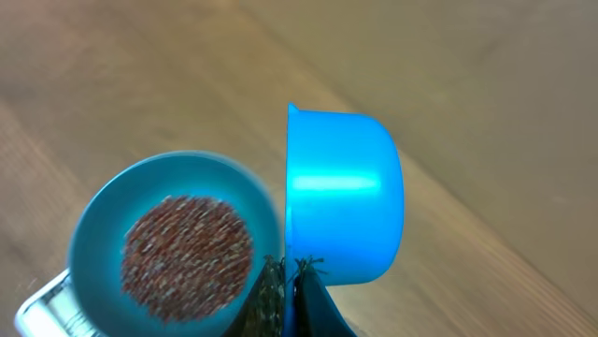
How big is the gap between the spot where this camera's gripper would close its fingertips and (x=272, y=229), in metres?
0.202

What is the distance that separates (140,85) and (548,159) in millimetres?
530

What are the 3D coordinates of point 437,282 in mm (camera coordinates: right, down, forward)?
(188, 153, 401)

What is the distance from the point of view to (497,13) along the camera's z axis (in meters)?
0.308

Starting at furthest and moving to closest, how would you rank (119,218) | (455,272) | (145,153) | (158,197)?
(455,272)
(145,153)
(158,197)
(119,218)

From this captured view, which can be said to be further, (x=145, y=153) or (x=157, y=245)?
(x=145, y=153)

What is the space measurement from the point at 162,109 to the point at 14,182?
0.178 metres

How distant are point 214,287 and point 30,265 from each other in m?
0.189

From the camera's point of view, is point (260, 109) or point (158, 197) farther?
point (260, 109)

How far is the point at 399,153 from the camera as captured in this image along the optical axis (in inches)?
18.91

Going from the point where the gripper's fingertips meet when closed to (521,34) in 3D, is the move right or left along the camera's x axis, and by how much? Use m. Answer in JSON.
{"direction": "right", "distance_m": 0.229}

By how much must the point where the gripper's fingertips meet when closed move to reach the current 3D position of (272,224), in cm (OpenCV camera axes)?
(-2.3, 2.0, 19.8)

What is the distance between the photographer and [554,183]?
367 millimetres

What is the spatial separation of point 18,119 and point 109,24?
0.189m

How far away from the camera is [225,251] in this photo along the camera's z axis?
30.9cm

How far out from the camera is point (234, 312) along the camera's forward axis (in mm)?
287

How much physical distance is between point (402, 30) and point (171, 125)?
0.324m

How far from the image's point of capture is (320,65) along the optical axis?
19.98 inches

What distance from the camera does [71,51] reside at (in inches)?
16.39

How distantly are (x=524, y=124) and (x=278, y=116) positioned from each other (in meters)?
0.312

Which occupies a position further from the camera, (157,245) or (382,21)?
(382,21)

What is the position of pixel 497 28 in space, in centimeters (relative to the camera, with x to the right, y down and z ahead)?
(21.1, -14.5, 31.5)

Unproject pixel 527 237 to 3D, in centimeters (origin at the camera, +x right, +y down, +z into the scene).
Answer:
(33.4, 10.2, 43.4)

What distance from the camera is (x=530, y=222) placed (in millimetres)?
418

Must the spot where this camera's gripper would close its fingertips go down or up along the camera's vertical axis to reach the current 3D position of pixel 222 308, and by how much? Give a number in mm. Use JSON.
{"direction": "down", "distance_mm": 100}

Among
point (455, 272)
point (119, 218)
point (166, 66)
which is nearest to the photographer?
point (119, 218)

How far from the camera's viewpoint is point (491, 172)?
0.414 m
